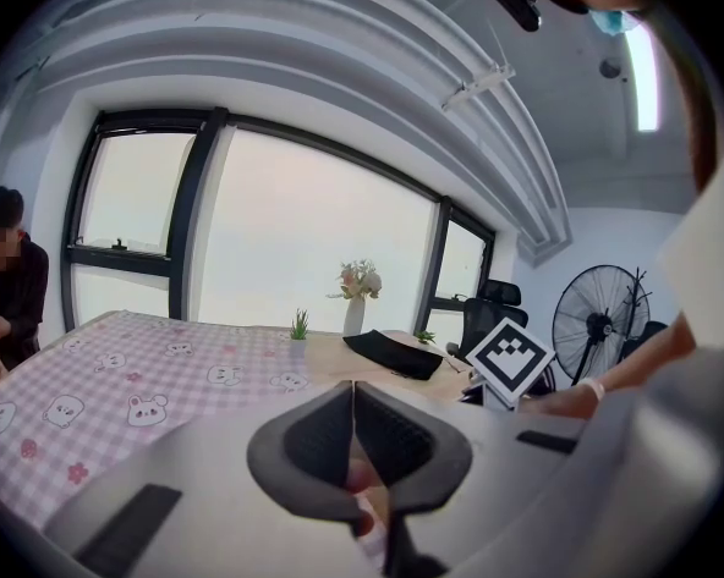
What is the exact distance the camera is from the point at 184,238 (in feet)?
2.22

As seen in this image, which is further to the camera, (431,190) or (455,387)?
(431,190)

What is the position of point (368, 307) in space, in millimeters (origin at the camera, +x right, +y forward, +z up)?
(49, 1339, -134)

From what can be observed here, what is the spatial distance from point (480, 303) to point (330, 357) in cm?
130.9

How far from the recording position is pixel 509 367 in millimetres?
140

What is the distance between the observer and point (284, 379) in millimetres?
407

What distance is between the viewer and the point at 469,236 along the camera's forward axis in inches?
66.52

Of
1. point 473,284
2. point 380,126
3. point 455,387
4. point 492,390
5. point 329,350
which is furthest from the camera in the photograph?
point 473,284

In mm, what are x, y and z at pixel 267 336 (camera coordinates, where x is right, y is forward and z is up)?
(-340, 607, -173)

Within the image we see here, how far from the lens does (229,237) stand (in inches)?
34.24

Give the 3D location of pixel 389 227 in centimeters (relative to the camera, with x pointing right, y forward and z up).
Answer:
(20.2, 130.6, 44.6)

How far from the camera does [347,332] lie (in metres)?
0.73

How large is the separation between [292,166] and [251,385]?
3.719ft

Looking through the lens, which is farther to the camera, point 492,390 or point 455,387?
point 455,387

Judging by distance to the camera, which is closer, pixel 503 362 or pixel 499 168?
pixel 503 362

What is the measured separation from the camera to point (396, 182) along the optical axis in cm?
125.1

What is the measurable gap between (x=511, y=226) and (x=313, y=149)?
1.93 meters

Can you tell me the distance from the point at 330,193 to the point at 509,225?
5.690 feet

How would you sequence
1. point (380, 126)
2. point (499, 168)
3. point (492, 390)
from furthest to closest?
1. point (499, 168)
2. point (380, 126)
3. point (492, 390)

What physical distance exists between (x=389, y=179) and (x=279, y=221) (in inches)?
32.47

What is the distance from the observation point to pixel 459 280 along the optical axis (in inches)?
67.99

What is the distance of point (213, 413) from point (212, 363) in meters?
0.18

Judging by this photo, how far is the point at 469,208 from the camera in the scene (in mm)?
1476
